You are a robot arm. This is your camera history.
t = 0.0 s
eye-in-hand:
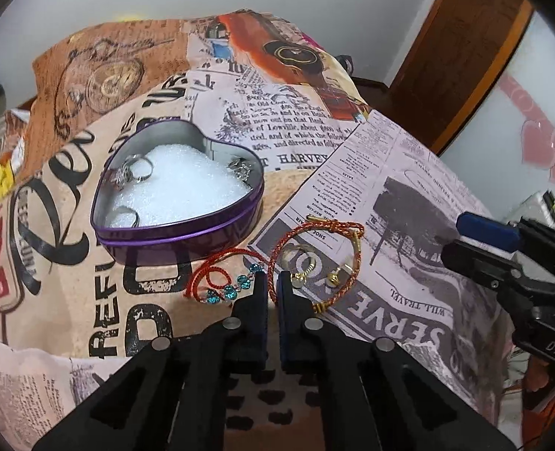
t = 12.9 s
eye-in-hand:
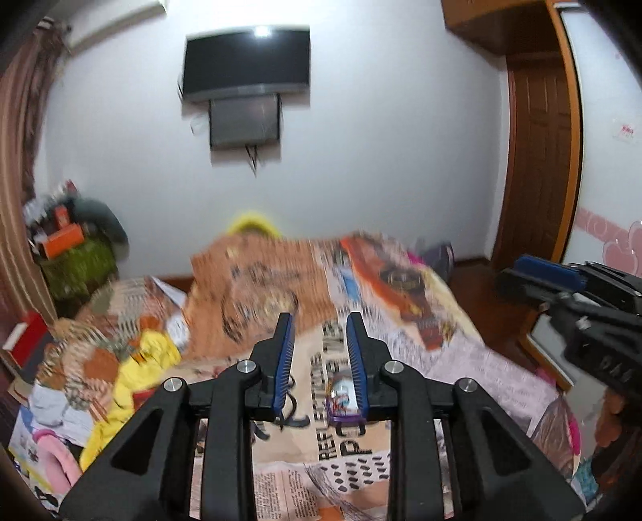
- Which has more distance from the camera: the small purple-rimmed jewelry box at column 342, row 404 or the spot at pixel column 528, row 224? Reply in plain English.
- Of the spot at pixel column 528, row 224 and the small purple-rimmed jewelry box at column 342, row 404, the one with the larger depth is the spot at pixel column 528, row 224.
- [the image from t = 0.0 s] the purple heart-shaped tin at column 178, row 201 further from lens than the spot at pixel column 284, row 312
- yes
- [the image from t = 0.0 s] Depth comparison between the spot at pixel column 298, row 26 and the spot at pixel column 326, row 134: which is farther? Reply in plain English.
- Out of the spot at pixel column 298, row 26 and the spot at pixel column 326, row 134, the one further from the camera is the spot at pixel column 298, row 26.
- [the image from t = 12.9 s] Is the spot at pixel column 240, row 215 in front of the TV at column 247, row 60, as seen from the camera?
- no
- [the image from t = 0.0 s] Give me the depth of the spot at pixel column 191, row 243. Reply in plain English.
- Seen from the camera, the spot at pixel column 191, row 243 lies at a depth of 108 millimetres.
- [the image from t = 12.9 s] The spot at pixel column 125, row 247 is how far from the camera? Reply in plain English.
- The spot at pixel column 125, row 247 sits 1285 millimetres from the camera.
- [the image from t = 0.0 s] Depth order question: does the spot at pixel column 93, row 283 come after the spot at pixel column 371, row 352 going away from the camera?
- yes
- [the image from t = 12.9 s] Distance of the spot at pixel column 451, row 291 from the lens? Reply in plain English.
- The distance from the camera to the spot at pixel column 451, row 291 is 1653 millimetres.
